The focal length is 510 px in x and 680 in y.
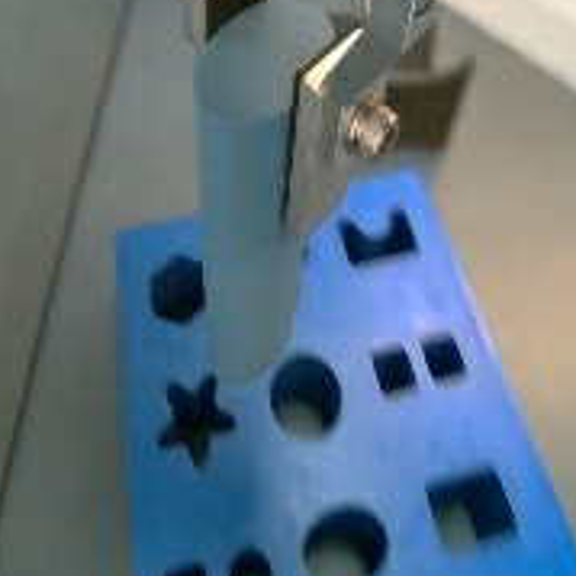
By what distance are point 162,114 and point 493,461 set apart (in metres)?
0.35

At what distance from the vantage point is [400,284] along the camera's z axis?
34.4cm

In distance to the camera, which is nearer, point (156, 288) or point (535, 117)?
point (156, 288)

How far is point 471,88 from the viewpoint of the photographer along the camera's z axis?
0.51 meters

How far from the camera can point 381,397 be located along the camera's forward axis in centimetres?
30.9

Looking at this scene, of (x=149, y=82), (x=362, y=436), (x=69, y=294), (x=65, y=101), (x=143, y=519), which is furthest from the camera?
(x=149, y=82)

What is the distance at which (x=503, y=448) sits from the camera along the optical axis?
30.1cm

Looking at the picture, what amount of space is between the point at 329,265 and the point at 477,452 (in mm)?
123

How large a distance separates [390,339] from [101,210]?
0.25 m

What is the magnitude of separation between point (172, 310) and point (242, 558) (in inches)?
5.75

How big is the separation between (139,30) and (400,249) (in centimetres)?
33.8

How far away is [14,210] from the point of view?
1.182ft

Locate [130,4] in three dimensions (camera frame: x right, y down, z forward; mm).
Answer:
(-178, -240, 544)

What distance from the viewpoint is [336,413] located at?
325mm

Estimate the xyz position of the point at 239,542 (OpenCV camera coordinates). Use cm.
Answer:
(-2.6, 10.0, 26.6)

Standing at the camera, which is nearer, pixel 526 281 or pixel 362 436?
pixel 362 436

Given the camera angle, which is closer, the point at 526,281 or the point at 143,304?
the point at 143,304

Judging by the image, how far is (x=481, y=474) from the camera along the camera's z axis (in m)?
0.30

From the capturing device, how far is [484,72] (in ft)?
1.72

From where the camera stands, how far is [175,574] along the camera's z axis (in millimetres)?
265

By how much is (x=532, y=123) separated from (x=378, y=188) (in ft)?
0.69

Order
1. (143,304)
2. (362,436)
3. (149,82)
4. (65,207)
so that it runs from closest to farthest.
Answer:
(362,436) → (143,304) → (65,207) → (149,82)

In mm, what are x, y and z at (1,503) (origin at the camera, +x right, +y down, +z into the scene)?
(-184, 105, 308)
